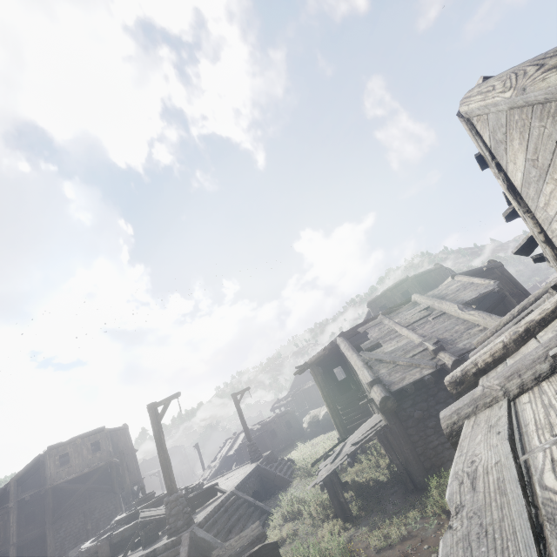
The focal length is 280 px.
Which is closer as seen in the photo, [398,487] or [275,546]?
[275,546]

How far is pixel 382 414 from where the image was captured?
9398 mm

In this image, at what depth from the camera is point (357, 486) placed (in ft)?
34.6

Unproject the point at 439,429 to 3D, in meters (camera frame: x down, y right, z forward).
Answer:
(4.85, 5.19, 8.95)

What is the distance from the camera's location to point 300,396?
43.4 m

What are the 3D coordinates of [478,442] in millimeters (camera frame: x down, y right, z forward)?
(1094, 1332, 1857)

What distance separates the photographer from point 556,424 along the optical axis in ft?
4.92

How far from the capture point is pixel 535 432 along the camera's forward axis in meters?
1.58

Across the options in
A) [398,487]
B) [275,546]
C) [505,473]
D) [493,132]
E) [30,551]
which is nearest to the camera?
[505,473]

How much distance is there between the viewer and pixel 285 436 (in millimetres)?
31594

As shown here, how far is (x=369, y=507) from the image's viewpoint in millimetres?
8453

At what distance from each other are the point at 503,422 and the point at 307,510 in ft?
38.1

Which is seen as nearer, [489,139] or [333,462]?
[489,139]

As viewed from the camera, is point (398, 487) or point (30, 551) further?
point (30, 551)

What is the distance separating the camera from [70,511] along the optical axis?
2427 centimetres

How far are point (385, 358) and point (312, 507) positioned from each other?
5980mm

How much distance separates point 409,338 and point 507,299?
478 cm

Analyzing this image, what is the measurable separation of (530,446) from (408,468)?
9.21m

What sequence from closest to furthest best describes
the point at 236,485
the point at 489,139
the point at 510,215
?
1. the point at 489,139
2. the point at 510,215
3. the point at 236,485

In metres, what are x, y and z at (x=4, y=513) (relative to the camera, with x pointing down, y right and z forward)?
(20.23, -23.53, 23.94)

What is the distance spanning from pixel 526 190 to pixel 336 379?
18466 millimetres

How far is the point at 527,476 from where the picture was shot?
129 cm

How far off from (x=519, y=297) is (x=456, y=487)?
55.6 ft
